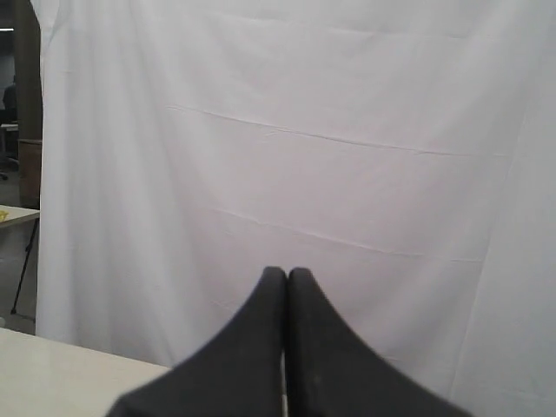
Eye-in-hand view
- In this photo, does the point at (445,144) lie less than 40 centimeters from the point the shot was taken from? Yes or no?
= No
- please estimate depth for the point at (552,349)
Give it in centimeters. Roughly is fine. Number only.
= 98
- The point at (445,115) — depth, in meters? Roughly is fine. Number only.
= 0.96
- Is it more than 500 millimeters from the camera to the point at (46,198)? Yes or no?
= Yes
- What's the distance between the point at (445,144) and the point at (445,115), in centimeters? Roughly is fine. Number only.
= 6
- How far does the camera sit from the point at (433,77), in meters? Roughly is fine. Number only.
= 0.95
